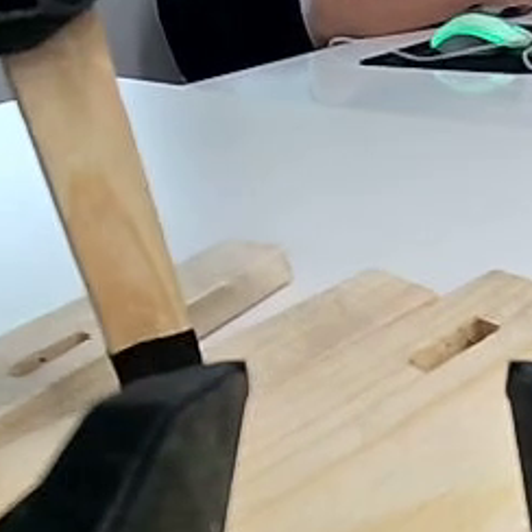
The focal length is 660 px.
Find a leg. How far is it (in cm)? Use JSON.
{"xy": [101, 197], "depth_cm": 17.9}
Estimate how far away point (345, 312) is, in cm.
24.7
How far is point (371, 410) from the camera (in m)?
0.192
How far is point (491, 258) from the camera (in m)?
0.317
